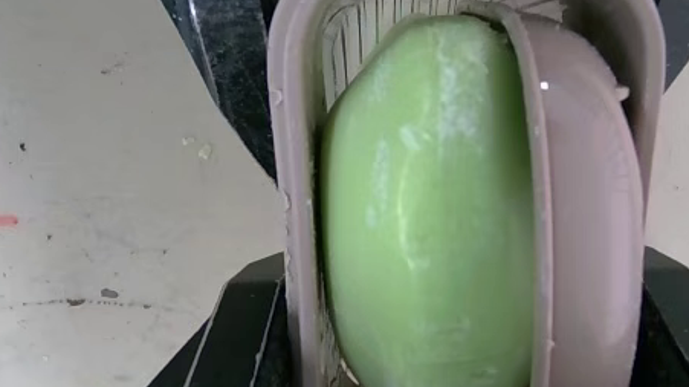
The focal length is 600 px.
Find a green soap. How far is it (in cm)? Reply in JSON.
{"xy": [425, 184], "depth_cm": 5.7}
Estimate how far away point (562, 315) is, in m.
0.06
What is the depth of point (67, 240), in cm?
14.5
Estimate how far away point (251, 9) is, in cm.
6.3
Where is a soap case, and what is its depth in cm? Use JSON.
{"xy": [572, 5], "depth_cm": 7.0}
